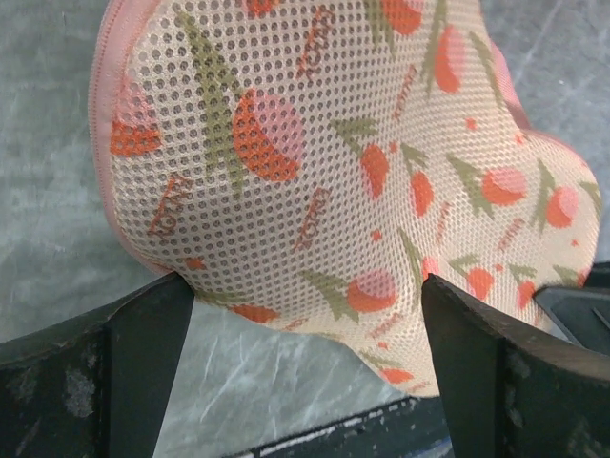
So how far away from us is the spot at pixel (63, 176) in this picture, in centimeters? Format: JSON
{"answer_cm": 15.1}

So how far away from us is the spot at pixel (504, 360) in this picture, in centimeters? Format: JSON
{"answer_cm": 7.9}

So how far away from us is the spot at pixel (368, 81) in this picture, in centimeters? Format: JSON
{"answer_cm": 14.2}

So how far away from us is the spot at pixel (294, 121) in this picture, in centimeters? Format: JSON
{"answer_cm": 12.5}

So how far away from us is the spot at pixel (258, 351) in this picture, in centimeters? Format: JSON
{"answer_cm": 22.3}

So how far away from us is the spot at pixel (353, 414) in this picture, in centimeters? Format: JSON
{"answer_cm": 28.4}

